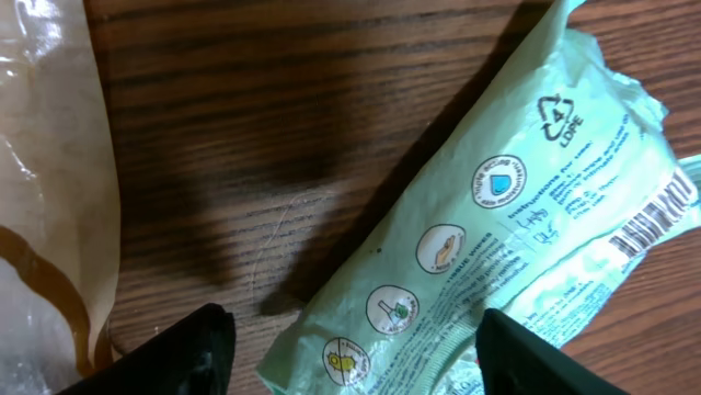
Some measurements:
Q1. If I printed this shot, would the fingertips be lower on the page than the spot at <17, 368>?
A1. No.

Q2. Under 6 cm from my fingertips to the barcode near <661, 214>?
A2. No

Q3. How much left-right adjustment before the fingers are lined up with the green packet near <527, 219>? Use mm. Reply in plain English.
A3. Measured sideways from the fingers, the position of the green packet near <527, 219> is 43 mm to the right.

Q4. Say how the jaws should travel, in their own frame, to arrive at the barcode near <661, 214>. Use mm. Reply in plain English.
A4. In the end effector's frame, the offset from the fingertips to the barcode near <661, 214> is 79 mm to the right, 29 mm up and 7 mm forward.

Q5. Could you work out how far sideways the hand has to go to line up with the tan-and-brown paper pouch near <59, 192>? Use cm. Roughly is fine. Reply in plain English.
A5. Taken left-right from the claw, the tan-and-brown paper pouch near <59, 192> is located 6 cm to the left.

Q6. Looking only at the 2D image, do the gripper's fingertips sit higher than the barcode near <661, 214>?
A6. No.

